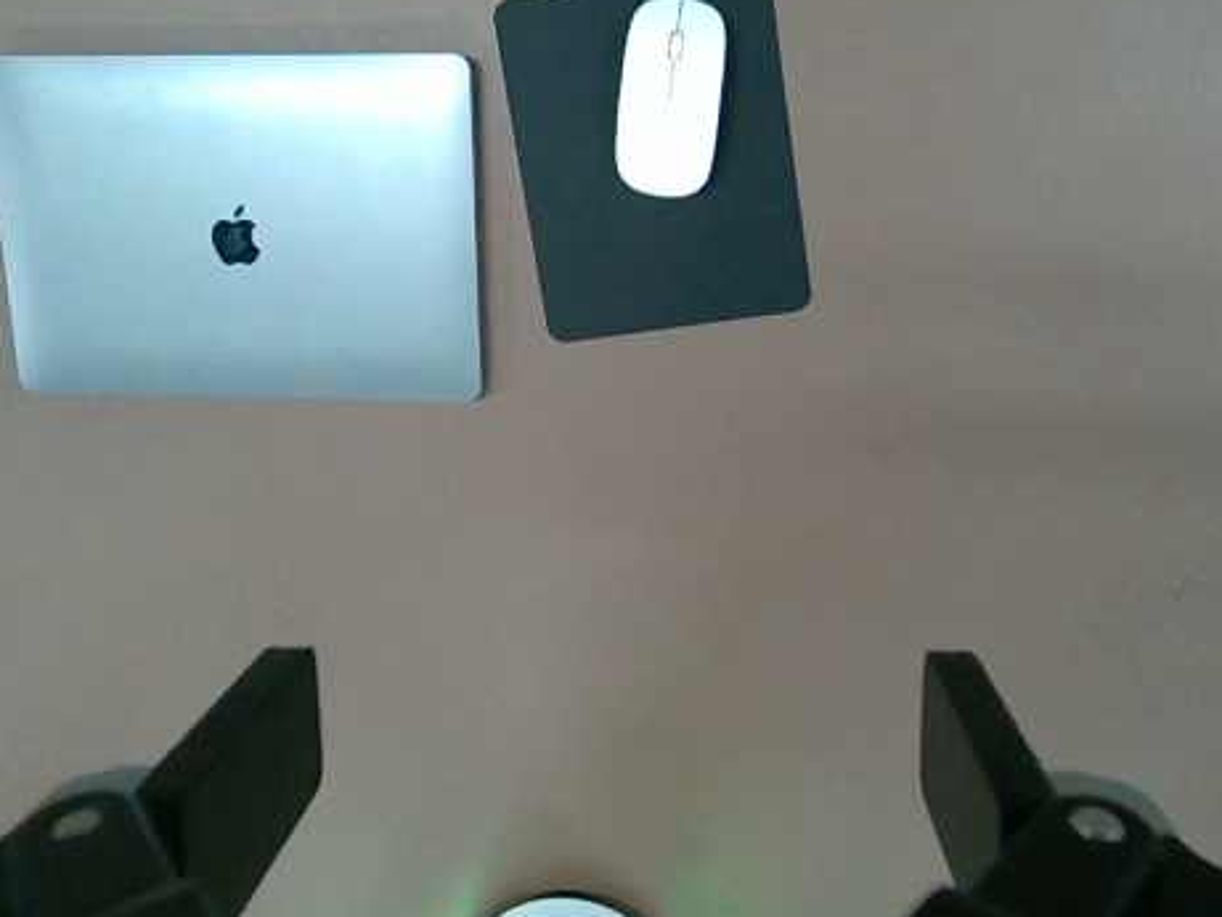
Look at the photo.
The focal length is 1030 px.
[request] Looking at the white mouse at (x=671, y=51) and the silver laptop, which would measure shorter in length if you took a ruler to it?
(A) the white mouse
(B) the silver laptop
[reply] (A)
[request] What horizontal direction, left or right, takes the silver laptop to the white mouse in this picture?
(A) left
(B) right
[reply] (B)
[request] In image coordinates, must the white mouse move up or down to reach the silver laptop?
(A) down
(B) up
[reply] (A)
